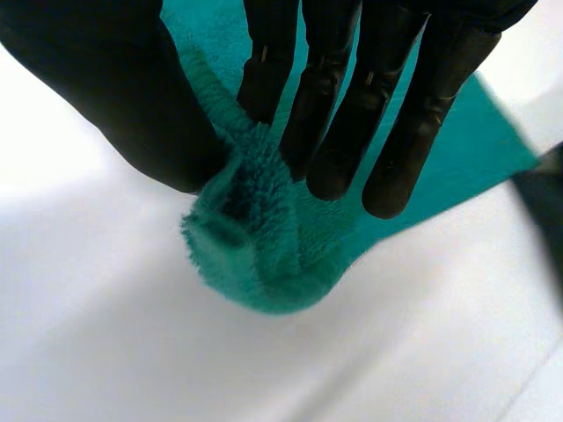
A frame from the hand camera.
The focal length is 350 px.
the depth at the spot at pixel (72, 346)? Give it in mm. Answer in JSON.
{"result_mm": 183}
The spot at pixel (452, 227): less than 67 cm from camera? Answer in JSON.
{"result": true}
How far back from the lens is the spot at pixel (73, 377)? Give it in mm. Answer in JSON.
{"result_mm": 182}
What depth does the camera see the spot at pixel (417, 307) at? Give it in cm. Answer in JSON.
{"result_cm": 23.7}
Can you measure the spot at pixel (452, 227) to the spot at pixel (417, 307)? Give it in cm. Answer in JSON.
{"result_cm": 7.5}
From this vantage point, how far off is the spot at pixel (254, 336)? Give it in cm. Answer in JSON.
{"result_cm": 19.9}
